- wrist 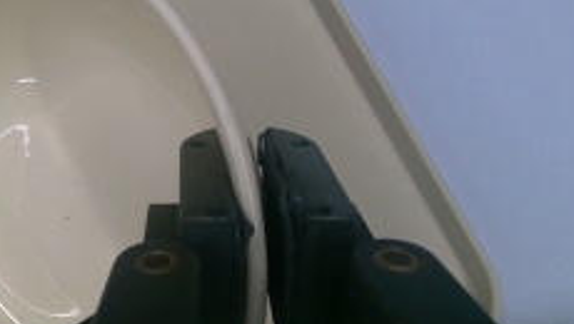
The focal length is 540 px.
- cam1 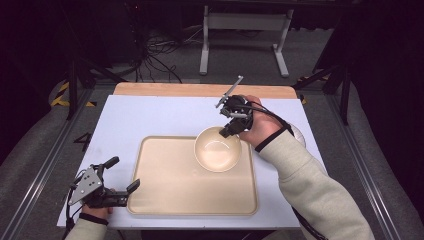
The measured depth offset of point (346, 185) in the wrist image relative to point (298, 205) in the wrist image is 18.6 cm.
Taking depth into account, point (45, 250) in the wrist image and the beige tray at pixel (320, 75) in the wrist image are 15.8 cm apart.
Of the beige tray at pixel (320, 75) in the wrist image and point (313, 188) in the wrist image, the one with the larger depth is the beige tray at pixel (320, 75) in the wrist image.
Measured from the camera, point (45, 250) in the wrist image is 15.7 cm away.
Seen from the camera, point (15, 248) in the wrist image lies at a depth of 15.4 cm.
